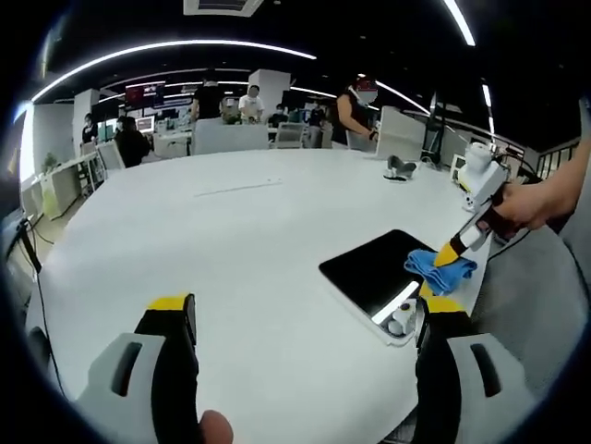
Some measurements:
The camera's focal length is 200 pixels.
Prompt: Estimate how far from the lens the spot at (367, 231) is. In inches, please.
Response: Roughly 15.6 in.

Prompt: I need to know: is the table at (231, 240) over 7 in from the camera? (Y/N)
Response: Y.

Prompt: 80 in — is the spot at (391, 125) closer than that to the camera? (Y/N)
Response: Y.

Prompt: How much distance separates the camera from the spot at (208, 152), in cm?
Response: Roughly 106.2 cm.

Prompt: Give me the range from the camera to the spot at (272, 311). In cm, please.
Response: Roughly 21.3 cm.

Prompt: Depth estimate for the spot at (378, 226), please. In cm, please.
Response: Roughly 41.7 cm.

